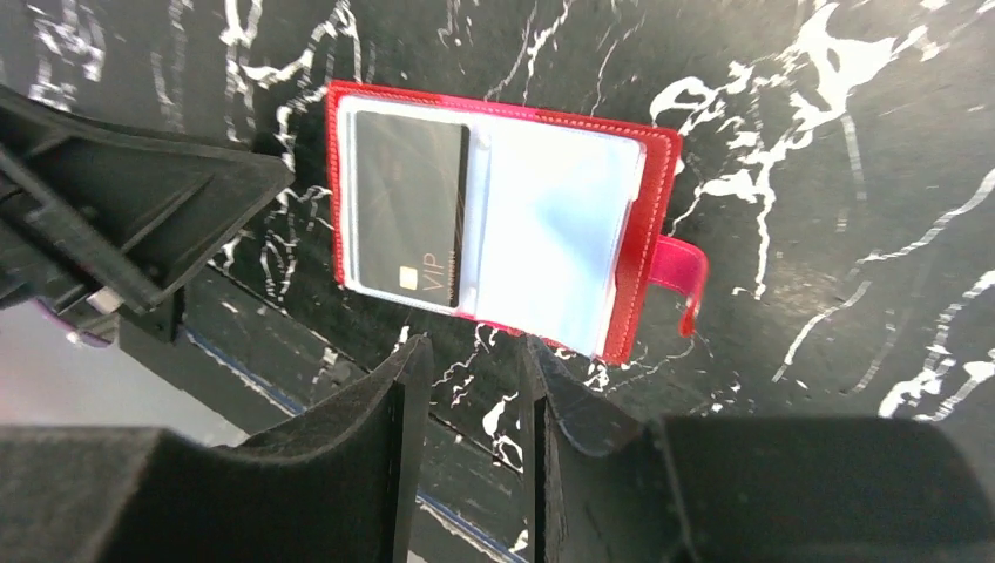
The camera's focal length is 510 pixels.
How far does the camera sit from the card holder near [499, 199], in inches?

8.5 inches from the camera.

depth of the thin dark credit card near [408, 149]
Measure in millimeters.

Approximately 219 millimeters.

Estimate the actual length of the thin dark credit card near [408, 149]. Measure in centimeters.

8.3 centimeters or so.

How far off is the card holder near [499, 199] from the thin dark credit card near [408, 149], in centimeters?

That's roughly 4.5 centimeters.

